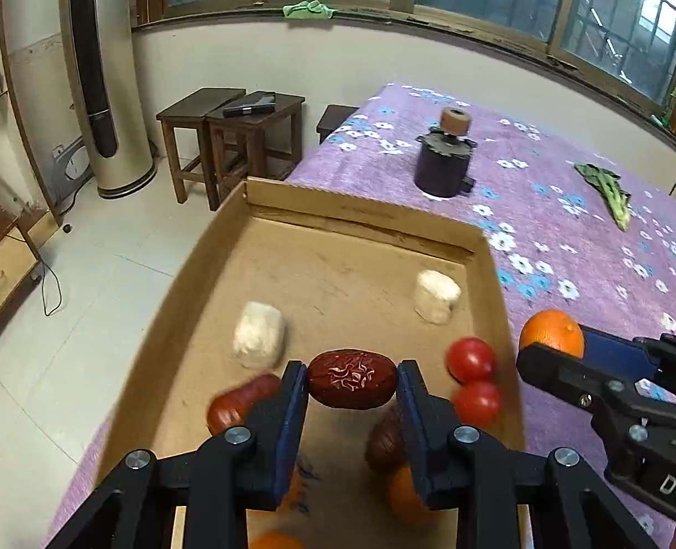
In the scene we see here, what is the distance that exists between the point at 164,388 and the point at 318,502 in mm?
106

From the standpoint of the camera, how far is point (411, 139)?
0.44m

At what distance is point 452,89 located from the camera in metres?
1.13

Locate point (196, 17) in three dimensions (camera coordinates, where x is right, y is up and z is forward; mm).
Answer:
(-674, 1202, 1149)

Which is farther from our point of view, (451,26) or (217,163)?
(217,163)

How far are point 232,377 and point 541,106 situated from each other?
1.40 metres

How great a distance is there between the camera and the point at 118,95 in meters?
1.23

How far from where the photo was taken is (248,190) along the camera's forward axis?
26.0 cm

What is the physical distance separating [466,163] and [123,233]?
5.032ft

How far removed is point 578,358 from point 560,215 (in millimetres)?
337

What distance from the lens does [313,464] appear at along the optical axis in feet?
0.52

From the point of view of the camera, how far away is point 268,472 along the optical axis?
6.9cm

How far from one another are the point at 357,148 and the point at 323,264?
0.20 meters

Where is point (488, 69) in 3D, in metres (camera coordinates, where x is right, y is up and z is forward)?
(0.559, 0.779, 1.024)

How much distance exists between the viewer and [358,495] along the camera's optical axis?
0.493 ft

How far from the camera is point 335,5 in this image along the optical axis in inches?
42.53

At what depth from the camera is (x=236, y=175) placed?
4.588 feet

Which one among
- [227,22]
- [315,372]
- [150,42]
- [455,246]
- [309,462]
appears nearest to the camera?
[315,372]

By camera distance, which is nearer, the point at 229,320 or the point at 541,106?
the point at 229,320

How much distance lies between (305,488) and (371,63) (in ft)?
4.56

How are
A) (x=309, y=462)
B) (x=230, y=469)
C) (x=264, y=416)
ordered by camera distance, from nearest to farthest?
(x=230, y=469)
(x=264, y=416)
(x=309, y=462)

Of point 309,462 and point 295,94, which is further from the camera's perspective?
point 295,94

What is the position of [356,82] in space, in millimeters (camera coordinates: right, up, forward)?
(68, 785, 1233)
